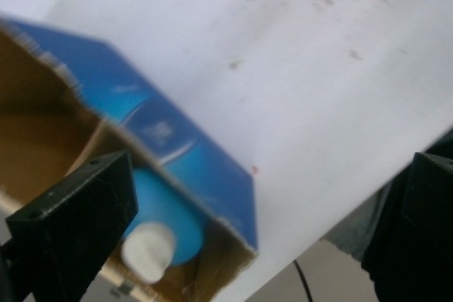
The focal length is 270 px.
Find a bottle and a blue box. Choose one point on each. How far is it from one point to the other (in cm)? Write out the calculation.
Bottle: at (162, 227), depth ≈ 19.0 cm
Blue box: at (181, 156), depth ≈ 23.2 cm
Difference across the image ≈ 4.8 cm
Depth difference = 23.2 − 19.0 = 4.2 cm
Distance = √(difference across the image² + depth difference²) = √(4.8² + 4.2²) = 6.4 cm
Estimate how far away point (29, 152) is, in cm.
24.1
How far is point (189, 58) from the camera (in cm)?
32.4
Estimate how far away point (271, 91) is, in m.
0.335
